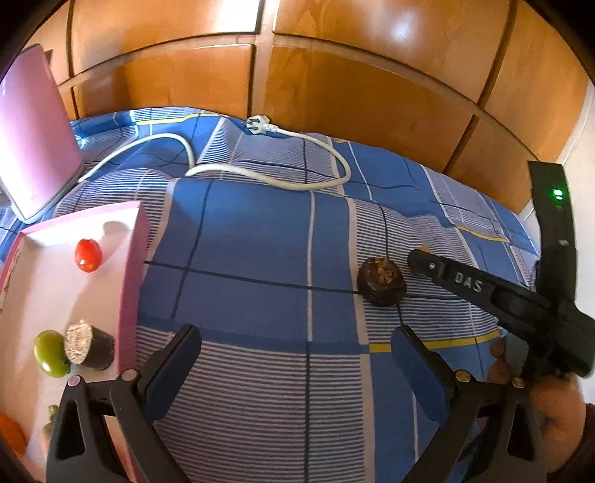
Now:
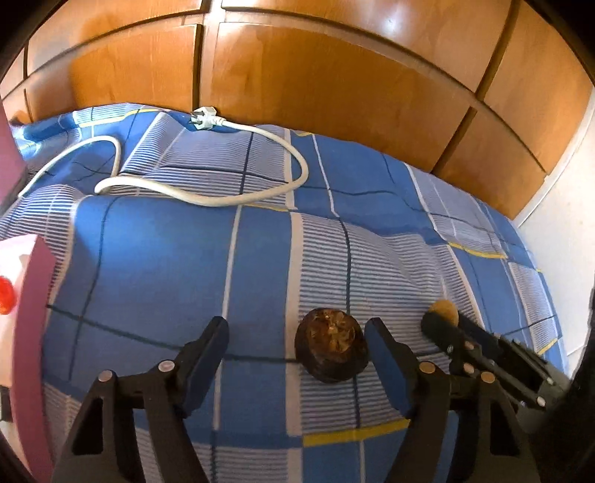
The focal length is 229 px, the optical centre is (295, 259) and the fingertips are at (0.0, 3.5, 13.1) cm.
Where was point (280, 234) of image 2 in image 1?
[341, 211]
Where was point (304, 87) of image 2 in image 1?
[339, 102]
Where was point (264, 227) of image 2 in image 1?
[330, 206]
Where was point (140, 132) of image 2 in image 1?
[206, 132]
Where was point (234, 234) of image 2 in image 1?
[313, 209]
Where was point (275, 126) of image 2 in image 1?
[318, 133]
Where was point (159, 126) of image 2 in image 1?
[224, 128]
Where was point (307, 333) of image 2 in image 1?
[364, 272]
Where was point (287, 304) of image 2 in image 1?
[350, 256]
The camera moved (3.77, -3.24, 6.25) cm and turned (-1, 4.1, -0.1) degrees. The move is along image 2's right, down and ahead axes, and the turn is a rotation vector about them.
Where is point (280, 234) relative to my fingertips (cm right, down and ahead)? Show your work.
Same point in image 1: (341, 211)
Lens distortion: small
Corrected for the turn = (341, 211) rotated by (1, -4.1, 0.1) degrees = (324, 207)
Shift in x = 324 − 280 = 44 px
Pixels from centre = 324 − 295 = 29 px
Depth = (focal length × move right − pixels from centre × move ahead) / shift = (229 × 3.77 − 29 × 6.25) / 44 = (863.33 − 181.25) / 44 = 682.08 / 44 = 15.5 cm
Right of the camera = (x − centre x) × depth / focal length = (280 − 295) × 15.5 / 229 = -1.0 cm
Down from the camera = (y − centre y) × depth / focal length = (234 − 259) × 15.5 / 229 = -1.7 cm
From the fingertips = (right, down, depth) − fingertips = (-1.0, -1.7, 15.5) − (0.0, 3.5, 13.1) = (-1.0, -5.2, 2.4) cm
Between the fingers? no
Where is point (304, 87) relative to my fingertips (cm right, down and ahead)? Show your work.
Same point in image 1: (339, 102)
Lens distortion: too large to triangulate
Depth by eye ≈ 22.5 cm
Right of the camera ≈ 1.1 cm
Down from the camera ≈ -21.2 cm
From the fingertips = (right, down, depth) − fingertips = (1.1, -21.2, 22.5) − (0.0, 3.5, 13.1) = (1.1, -24.7, 9.4) cm
Between the fingers? no
